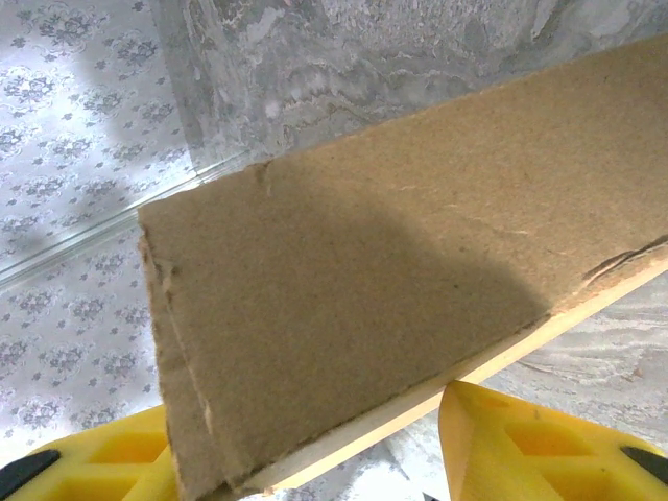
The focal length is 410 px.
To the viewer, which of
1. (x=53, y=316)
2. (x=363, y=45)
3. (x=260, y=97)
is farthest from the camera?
(x=53, y=316)

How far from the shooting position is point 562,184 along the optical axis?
0.097 metres

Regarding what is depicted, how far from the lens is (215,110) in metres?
0.479

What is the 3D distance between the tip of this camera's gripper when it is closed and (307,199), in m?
0.048

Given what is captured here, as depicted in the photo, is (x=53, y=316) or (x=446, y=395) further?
(x=53, y=316)

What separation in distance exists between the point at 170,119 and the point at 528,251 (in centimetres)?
67.4

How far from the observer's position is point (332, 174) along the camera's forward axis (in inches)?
3.86

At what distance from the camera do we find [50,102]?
1.644ft

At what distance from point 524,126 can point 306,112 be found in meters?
0.216

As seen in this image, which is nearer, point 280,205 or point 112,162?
point 280,205

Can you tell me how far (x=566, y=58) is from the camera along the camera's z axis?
0.132 meters

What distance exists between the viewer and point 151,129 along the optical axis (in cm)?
64.6

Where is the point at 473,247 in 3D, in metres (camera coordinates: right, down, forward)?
(0.030, -0.001, 0.087)

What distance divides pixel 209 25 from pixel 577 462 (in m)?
0.410

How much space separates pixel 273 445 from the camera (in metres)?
0.063

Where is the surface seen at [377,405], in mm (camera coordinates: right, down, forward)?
(7, 26, 69)

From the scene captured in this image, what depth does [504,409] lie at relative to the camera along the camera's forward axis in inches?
3.00

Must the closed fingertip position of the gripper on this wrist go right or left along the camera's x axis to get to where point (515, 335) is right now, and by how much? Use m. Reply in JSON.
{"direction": "right", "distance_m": 0.033}

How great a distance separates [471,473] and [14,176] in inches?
27.19

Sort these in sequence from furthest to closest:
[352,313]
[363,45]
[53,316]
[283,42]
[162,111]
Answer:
[53,316] > [162,111] > [283,42] > [363,45] > [352,313]

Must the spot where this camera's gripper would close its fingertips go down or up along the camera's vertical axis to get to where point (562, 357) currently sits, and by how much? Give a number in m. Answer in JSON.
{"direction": "down", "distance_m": 0.020}

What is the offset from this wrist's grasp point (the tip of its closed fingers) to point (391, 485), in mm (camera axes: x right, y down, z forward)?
(95, 364, 594)

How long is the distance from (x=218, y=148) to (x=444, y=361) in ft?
1.791

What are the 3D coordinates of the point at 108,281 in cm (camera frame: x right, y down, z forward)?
(-40.8, 5.4, 72.6)

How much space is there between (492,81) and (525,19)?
0.026m

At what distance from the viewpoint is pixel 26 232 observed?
661 mm

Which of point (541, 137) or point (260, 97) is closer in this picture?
point (541, 137)
